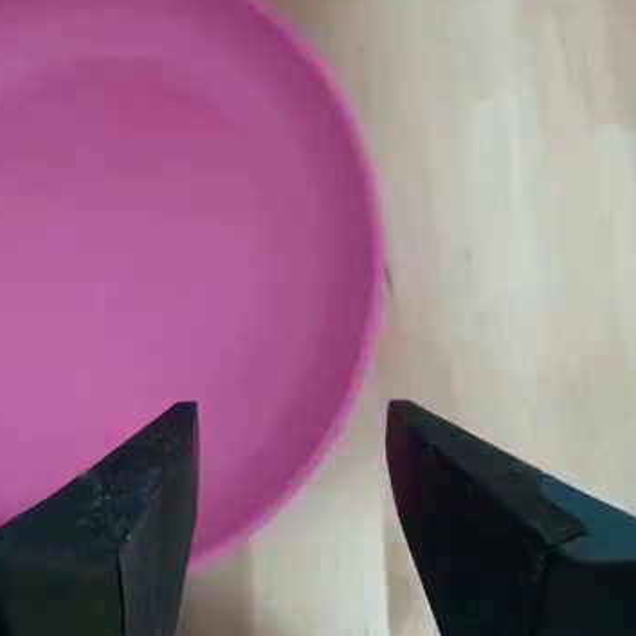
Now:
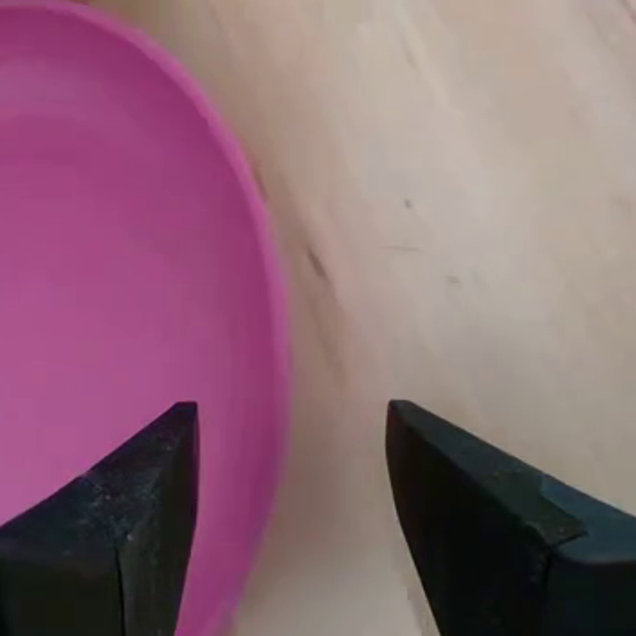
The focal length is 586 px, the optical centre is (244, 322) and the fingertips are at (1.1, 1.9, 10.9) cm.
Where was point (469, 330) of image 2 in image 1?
[481, 360]
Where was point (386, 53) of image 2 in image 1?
[490, 132]
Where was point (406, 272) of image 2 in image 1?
[450, 306]
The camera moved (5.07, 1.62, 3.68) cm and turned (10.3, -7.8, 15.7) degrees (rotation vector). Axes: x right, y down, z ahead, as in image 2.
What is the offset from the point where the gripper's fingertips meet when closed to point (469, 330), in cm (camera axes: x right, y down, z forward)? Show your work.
In image 1: (481, 360)
Lens distortion: small
Corrected for the turn = (481, 360) rotated by (-10.3, 7.8, -15.7) degrees = (601, 389)
Disparity in x = 601 - 469 = 132 px
Pixels from centre = 601 - 244 = 357 px
Depth = (focal length * move right - pixels from centre * move ahead) / disparity = (586 * 5.07 - 357 * 3.68) / 132 = (2971.02 - 1313.76) / 132 = 1657.26 / 132 = 12.6 cm
Right of the camera = (x - centre x) * depth / focal length = (469 - 244) * 12.6 / 586 = 4.8 cm
Down from the camera = (y - centre y) * depth / focal length = (330 - 322) * 12.6 / 586 = 0.2 cm
Offset = (right, down, depth) - fingertips = (4.8, 0.2, 12.6) - (1.1, 1.9, 10.9) = (3.7, -1.7, 1.7) cm
Is that point where the fingertips would close? no
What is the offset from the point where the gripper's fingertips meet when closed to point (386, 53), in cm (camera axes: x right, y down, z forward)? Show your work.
In image 1: (490, 132)
Lens distortion: small
Corrected for the turn = (490, 132) rotated by (-10.3, 7.8, -15.7) degrees = (525, 164)
Disparity in x = 525 - 386 = 139 px
Pixels from centre = 525 - 244 = 281 px
Depth = (focal length * move right - pixels from centre * move ahead) / disparity = (586 * 5.07 - 281 * 3.68) / 139 = (2971.02 - 1034.08) / 139 = 1936.94 / 139 = 13.9 cm
Right of the camera = (x - centre x) * depth / focal length = (386 - 244) * 13.9 / 586 = 3.4 cm
Down from the camera = (y - centre y) * depth / focal length = (53 - 322) * 13.9 / 586 = -6.4 cm
Offset = (right, down, depth) - fingertips = (3.4, -6.4, 13.9) - (1.1, 1.9, 10.9) = (2.3, -8.3, 3.0) cm
Is that point where the fingertips would close? no
